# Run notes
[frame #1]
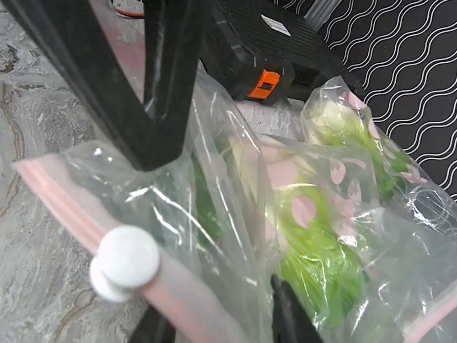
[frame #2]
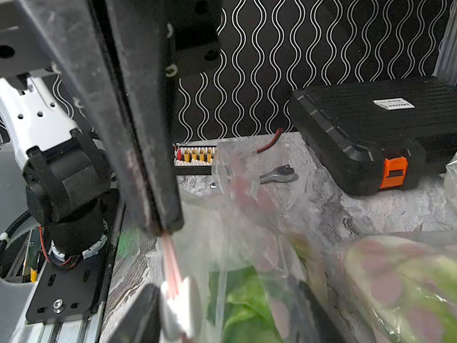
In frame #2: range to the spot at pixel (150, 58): 9.1 cm.
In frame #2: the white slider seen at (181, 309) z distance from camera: 9.1 cm.
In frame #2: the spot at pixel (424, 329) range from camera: 24.3 cm.
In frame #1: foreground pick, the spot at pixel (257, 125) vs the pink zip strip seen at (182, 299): The pink zip strip seen at (182, 299).
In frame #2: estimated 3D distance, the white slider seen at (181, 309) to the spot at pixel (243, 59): 59.9 cm.
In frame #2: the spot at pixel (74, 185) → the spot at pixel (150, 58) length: 29.5 cm.
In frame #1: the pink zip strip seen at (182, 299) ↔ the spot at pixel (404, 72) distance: 69.2 cm.
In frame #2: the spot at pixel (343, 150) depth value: 48.8 cm.
